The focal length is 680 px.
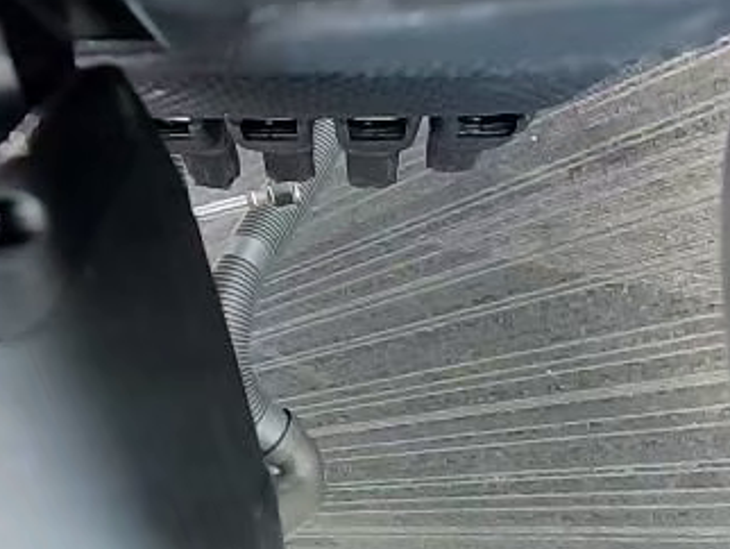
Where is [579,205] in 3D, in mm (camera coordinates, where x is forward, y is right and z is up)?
(676, 204, 64)

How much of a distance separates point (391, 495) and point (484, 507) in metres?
0.136

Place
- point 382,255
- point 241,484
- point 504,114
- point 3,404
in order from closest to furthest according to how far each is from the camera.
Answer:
point 3,404, point 241,484, point 504,114, point 382,255

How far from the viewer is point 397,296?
833mm

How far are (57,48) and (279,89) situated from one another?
0.027m

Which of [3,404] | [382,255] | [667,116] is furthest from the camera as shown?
[382,255]

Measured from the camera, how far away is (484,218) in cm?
74.0

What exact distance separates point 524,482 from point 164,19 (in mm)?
795

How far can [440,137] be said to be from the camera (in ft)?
0.378

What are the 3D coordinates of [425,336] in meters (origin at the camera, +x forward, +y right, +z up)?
(0.822, 0.070, -0.077)

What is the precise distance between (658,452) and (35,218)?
73.7 cm

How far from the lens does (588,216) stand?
674 mm

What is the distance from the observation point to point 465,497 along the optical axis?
838mm

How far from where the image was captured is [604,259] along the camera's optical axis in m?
0.674

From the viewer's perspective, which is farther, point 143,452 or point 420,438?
point 420,438

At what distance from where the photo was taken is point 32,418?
0.046m

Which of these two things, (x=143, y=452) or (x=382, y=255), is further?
(x=382, y=255)

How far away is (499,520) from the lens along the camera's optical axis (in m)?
0.818

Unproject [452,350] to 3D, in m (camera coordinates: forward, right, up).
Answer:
(0.804, 0.100, -0.092)

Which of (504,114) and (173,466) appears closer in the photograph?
(173,466)

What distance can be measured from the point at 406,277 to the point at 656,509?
358mm

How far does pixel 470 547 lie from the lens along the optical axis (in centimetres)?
85.1
